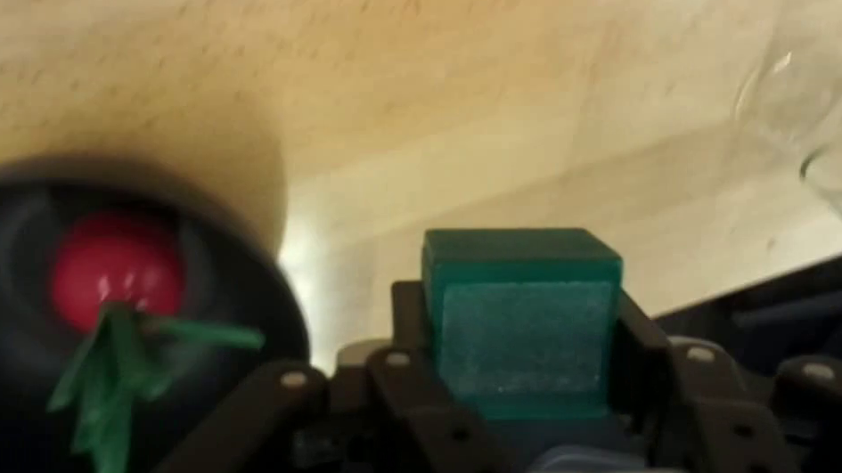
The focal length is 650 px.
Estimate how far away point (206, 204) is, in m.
0.247
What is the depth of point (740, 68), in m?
0.306
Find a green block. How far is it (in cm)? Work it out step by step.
Pixel: (522, 283)
Opposite edges: (431, 324), (614, 324)
Apparent span = 614 - 431 = 183 px
Actual span ≈ 4.1 cm
Distance from the camera = focal length × actual span / apparent span = 650 × 4.1 / 183 = 14.6 cm
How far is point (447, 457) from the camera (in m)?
0.092
